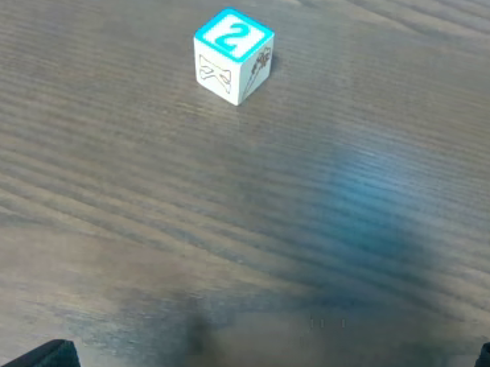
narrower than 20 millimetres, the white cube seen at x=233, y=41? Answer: No
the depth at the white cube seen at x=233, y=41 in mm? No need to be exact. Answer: 206 millimetres
